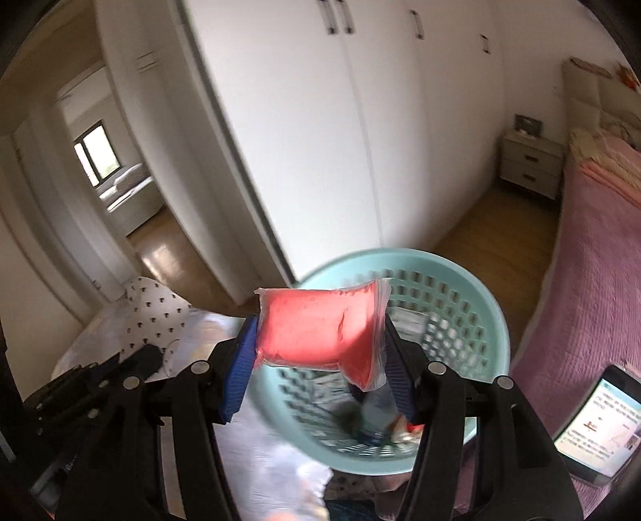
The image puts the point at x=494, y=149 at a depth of 1325 mm.
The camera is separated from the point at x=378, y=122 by 633 mm.
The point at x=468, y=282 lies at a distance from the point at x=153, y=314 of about 442 mm.
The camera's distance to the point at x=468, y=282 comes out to 251 mm.
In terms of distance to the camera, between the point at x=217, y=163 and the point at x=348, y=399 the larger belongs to the point at x=217, y=163.
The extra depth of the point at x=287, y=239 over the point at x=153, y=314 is 279 mm.
